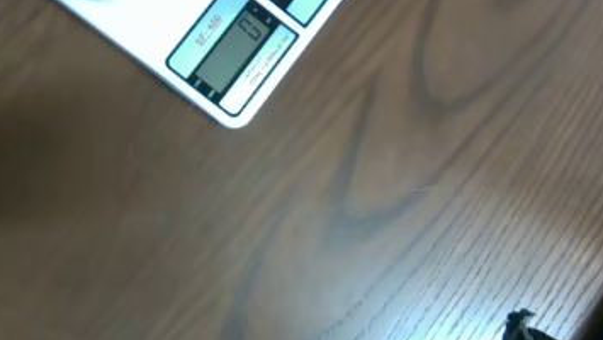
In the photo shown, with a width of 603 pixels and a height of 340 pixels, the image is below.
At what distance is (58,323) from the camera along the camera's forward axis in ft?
1.050

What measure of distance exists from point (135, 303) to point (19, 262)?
0.075m

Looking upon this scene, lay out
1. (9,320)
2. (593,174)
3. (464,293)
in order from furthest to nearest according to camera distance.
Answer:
(593,174), (464,293), (9,320)

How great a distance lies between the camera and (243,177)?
1.144 feet

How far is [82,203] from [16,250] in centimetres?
4.9

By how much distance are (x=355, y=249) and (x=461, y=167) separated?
3.46 inches

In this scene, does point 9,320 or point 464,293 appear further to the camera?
point 464,293

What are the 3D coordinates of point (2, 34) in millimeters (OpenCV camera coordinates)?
(-193, -87, 335)

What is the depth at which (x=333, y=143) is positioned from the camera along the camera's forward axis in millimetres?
360

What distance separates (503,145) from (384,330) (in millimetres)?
144

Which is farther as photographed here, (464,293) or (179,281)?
(464,293)

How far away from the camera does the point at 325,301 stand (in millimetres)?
347

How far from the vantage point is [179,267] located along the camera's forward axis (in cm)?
33.5

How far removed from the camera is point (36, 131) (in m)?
0.331

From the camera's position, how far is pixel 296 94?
360mm

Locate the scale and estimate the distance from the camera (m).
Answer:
(252, 19), 0.343 m

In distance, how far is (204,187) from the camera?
0.344 m

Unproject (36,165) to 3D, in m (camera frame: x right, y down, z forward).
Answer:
(-0.166, -0.003, 0.329)
